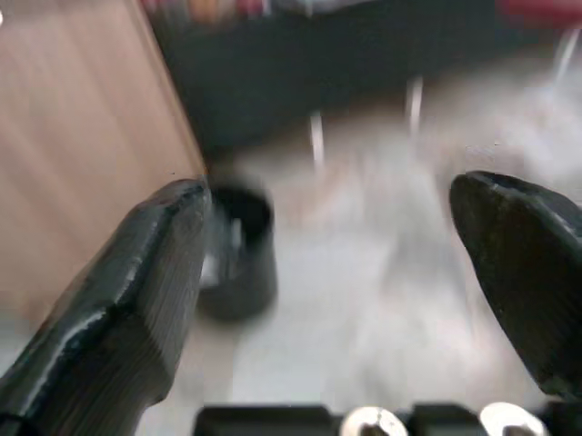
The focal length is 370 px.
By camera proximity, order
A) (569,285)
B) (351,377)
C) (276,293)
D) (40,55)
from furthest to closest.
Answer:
1. (276,293)
2. (351,377)
3. (40,55)
4. (569,285)

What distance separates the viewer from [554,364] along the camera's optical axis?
6.8 centimetres

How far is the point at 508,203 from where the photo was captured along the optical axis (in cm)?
7.5

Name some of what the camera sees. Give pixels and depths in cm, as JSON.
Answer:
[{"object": "black rubbish bin", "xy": [239, 250], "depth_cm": 87.4}]

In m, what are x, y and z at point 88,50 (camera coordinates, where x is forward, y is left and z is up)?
(0.595, 0.327, 0.260)

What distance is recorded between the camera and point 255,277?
0.836 m

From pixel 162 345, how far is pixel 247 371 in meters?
0.879

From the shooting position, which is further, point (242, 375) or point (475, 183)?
point (242, 375)

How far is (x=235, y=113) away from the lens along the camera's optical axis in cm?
93.0

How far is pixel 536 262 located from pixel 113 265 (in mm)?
77

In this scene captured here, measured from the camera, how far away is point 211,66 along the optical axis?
2.828ft

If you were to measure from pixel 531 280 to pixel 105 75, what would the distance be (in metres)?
0.707

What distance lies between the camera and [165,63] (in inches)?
32.36

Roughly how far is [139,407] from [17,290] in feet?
3.283

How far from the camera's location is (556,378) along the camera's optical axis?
0.068m

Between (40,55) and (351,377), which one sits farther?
(351,377)

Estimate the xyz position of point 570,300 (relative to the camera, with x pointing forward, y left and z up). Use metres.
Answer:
(0.063, -0.048, -0.015)

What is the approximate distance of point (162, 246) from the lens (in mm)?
67
